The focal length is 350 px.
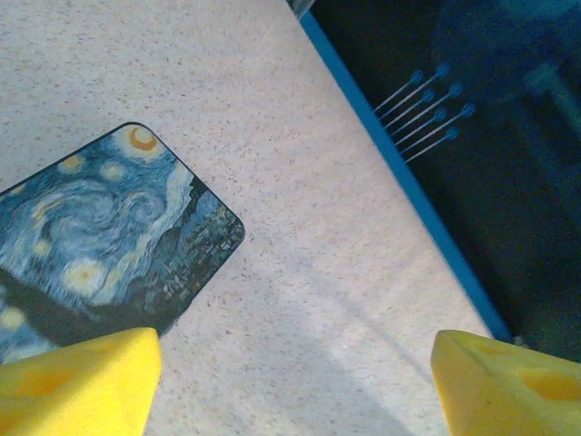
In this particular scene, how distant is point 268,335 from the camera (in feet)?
1.16

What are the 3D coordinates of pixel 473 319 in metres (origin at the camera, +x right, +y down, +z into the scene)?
(0.297, 0.165, 0.570)

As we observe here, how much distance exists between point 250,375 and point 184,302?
127 mm

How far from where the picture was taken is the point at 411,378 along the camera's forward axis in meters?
0.44

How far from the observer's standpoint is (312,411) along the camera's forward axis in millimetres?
349

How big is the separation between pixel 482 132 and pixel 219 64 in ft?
1.34

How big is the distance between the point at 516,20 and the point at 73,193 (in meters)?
0.57

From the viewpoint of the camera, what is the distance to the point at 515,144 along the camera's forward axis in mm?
524

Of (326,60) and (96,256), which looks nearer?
(96,256)

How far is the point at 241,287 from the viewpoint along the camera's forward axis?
357 mm

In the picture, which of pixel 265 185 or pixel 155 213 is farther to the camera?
pixel 265 185

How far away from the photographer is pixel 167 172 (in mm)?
274

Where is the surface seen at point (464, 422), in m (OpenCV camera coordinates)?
(0.039, 0.046, 0.078)

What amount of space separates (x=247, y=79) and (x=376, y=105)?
274 millimetres

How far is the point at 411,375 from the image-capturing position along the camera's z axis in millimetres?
444

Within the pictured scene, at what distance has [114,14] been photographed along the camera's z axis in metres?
0.40

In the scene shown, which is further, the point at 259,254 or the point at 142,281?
the point at 259,254
